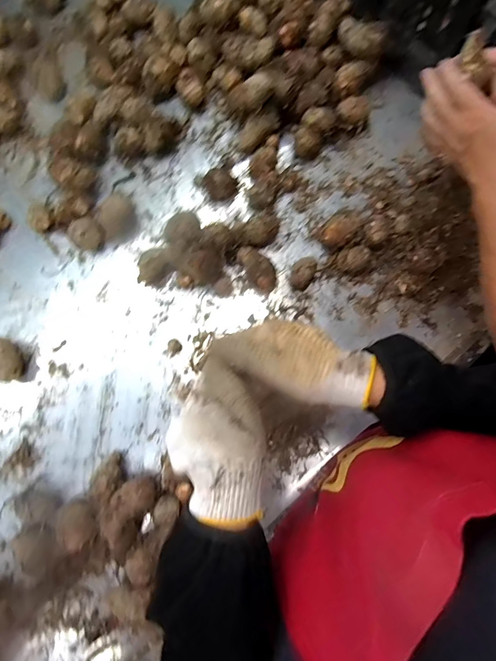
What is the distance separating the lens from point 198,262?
50.5 cm

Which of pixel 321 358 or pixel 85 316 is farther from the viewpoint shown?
pixel 85 316

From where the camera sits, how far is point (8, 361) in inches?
19.40

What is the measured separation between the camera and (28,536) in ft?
1.49

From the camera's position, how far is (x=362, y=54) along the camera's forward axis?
575 mm

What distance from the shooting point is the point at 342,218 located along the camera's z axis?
1.718ft

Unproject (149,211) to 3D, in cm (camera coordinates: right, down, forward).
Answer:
(-15.2, -18.3, 56.8)

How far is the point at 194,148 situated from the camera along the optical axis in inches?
23.72

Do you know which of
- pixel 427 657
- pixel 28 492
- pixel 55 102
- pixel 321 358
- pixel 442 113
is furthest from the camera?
pixel 55 102

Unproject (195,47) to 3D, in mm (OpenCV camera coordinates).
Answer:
(-84, -451, 587)

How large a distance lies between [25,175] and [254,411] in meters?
0.55

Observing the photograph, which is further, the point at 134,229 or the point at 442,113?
the point at 134,229

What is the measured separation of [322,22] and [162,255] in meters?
0.43

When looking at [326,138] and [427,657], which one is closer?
[427,657]

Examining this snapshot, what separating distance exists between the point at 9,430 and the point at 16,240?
0.927ft

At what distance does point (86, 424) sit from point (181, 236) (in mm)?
291

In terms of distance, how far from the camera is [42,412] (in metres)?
0.51

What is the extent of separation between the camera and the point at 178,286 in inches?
21.38

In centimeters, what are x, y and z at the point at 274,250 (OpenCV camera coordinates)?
(3.9, -12.1, 55.5)

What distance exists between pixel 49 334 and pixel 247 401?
1.213ft

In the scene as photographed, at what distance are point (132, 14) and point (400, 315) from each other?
2.105ft

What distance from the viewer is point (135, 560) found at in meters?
0.44

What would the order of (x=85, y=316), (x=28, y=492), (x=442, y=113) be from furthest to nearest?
(x=85, y=316), (x=28, y=492), (x=442, y=113)
